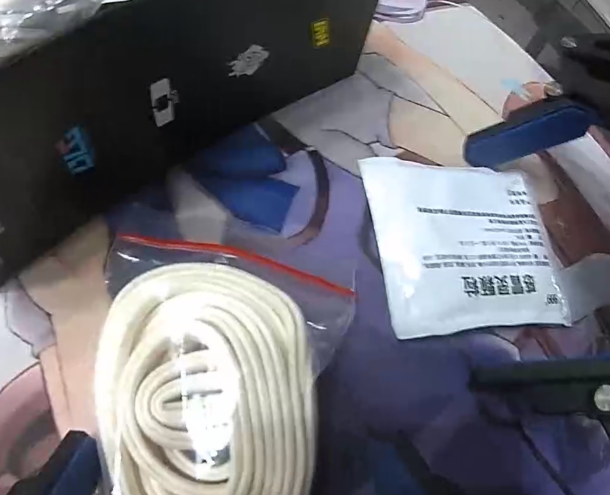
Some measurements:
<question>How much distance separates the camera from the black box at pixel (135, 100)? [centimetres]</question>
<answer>roughly 10.8 cm</answer>
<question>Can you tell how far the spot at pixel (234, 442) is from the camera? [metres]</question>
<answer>roughly 0.096 m</answer>
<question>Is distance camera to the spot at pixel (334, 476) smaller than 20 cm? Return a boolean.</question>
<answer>true</answer>
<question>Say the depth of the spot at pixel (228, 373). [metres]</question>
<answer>roughly 0.103 m</answer>
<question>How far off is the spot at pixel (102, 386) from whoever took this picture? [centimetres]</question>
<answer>roughly 10.4 cm</answer>
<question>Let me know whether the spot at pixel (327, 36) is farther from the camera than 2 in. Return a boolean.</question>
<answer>true</answer>
